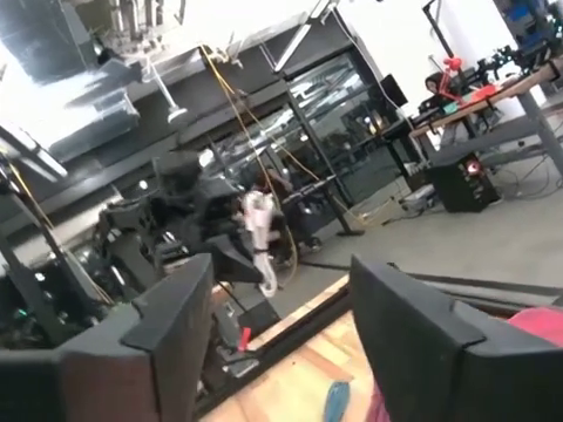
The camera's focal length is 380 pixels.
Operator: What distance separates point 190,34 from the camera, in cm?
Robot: 400.1
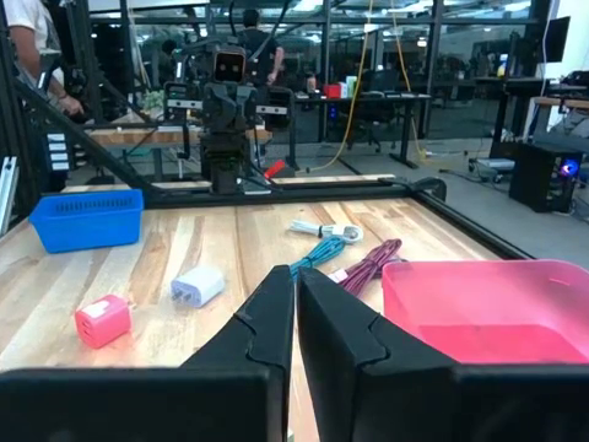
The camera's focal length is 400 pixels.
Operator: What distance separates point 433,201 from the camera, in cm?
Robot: 74.4
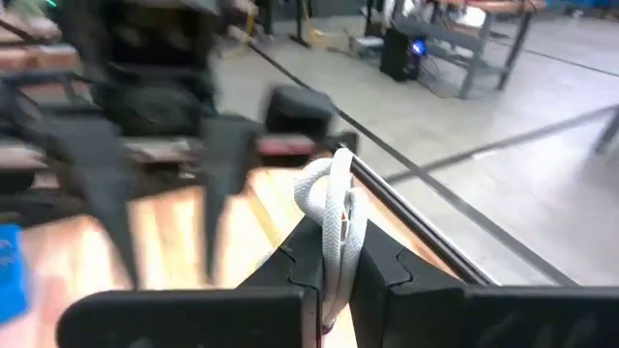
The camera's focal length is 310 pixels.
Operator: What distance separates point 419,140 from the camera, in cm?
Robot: 241.4
